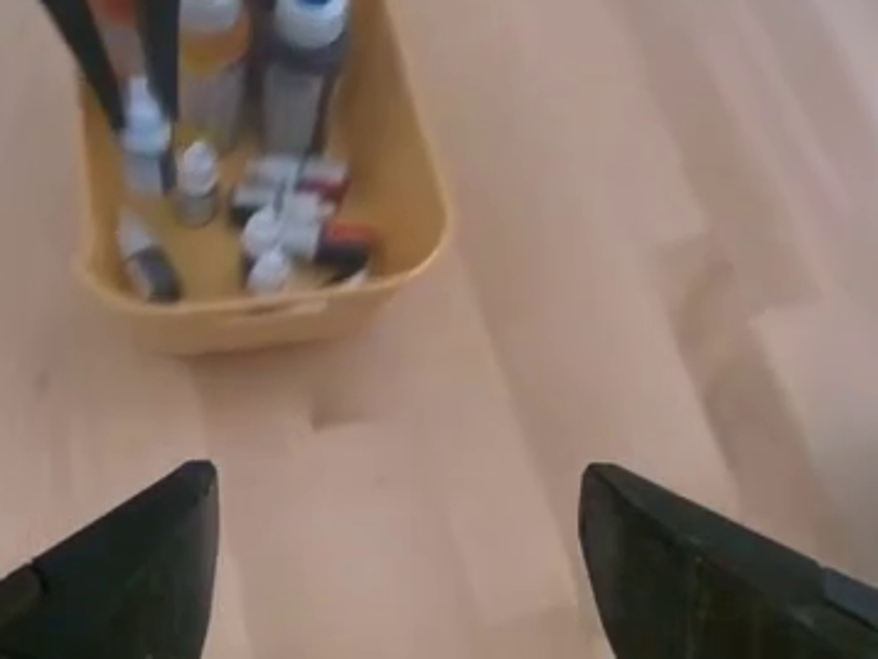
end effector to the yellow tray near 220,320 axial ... 0.194 m
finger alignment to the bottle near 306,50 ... 0.025 m to the left, 0.063 m up
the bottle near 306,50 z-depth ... 0.322 m
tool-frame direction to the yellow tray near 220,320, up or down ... Down
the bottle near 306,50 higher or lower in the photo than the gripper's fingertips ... Higher
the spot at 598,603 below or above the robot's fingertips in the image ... Below
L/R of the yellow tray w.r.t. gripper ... Left
